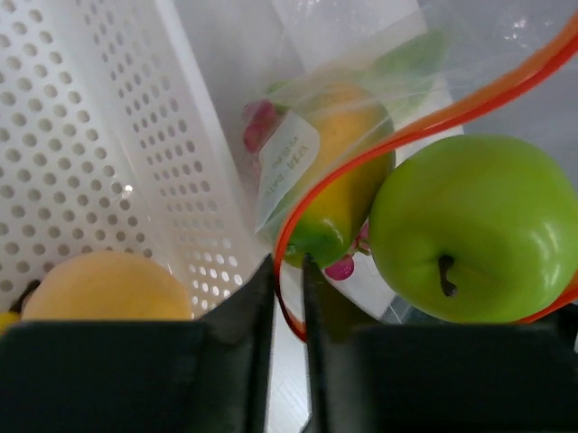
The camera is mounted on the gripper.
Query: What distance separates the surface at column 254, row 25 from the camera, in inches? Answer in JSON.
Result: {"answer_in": 11.8}
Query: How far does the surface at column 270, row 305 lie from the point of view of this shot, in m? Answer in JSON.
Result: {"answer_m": 0.108}
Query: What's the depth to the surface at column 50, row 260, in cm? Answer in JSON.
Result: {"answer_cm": 20.5}
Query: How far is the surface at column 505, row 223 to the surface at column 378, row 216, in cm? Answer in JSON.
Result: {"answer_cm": 4.6}
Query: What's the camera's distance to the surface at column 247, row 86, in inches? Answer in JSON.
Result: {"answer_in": 11.6}
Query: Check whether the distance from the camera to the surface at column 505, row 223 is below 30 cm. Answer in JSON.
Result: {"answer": true}
